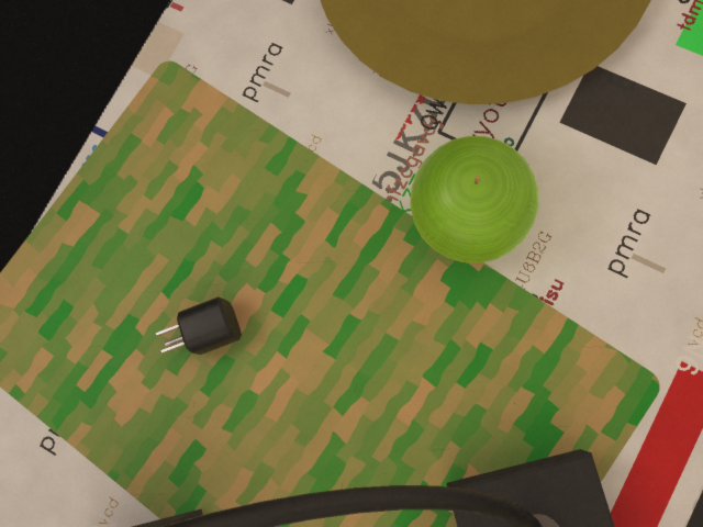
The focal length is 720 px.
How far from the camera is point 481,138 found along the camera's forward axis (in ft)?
1.497

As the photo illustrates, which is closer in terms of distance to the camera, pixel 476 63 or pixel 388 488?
pixel 388 488

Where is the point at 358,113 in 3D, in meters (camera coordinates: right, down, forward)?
(0.005, -0.112, 0.537)

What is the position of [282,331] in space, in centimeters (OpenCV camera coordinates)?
(-4.9, 4.8, 51.1)

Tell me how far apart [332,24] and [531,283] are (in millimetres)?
240

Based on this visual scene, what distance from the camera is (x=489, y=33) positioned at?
533mm

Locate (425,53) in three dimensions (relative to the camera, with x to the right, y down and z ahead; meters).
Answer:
(0.054, -0.154, 0.529)

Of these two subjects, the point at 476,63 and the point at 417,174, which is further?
the point at 476,63

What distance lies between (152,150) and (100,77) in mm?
372

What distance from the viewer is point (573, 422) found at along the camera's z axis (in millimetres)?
477

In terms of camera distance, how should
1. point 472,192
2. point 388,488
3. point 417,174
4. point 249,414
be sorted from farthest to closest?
point 249,414, point 417,174, point 472,192, point 388,488

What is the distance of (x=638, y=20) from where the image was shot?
0.511 m

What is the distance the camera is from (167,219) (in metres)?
0.538

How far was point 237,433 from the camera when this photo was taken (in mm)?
501

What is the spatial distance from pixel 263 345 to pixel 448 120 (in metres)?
0.212

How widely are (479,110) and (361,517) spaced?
0.978 feet

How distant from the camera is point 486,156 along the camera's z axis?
442mm

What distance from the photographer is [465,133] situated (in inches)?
20.64

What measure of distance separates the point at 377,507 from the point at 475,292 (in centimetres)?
22.2

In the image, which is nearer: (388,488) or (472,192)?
(388,488)

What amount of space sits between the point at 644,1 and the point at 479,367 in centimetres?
28.5

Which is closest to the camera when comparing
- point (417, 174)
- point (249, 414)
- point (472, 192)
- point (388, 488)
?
point (388, 488)

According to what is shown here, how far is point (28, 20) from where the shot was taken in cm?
71.7
